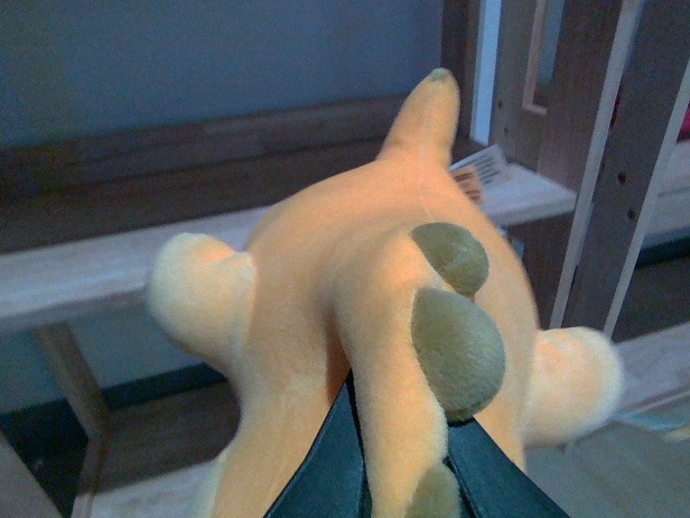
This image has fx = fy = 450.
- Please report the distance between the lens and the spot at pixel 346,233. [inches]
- 5.3 in
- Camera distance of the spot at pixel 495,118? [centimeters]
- 55.2 cm
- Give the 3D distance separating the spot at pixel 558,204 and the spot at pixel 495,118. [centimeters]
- 17.1 cm
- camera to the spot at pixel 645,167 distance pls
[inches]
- 16.4 in
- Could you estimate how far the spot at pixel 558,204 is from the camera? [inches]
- 17.1 in
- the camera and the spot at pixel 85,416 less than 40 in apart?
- yep
